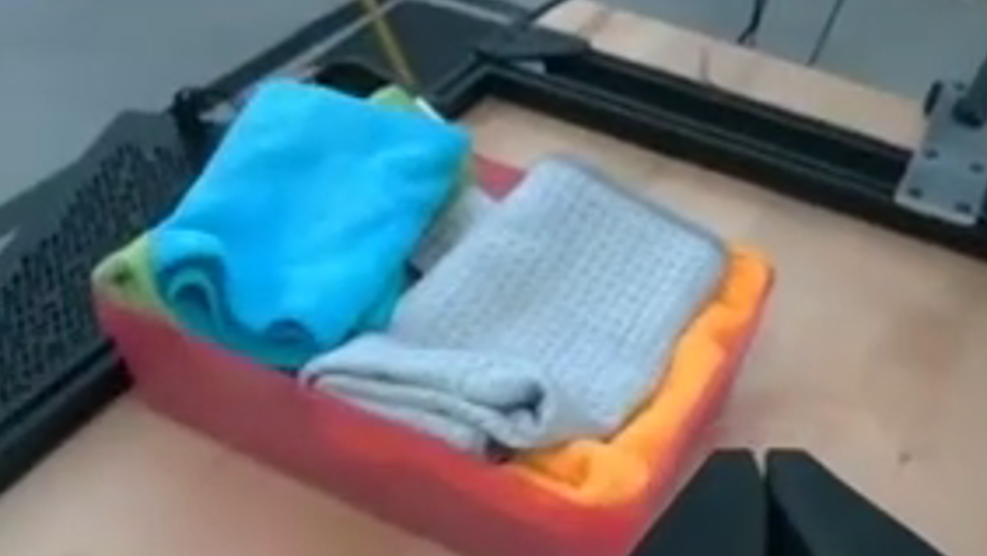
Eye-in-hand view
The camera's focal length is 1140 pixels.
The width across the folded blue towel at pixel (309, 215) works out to 0.103 meters.
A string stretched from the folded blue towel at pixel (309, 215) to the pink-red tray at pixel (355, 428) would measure 0.106 meters.
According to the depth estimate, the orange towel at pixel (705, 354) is 0.500 meters from the camera.
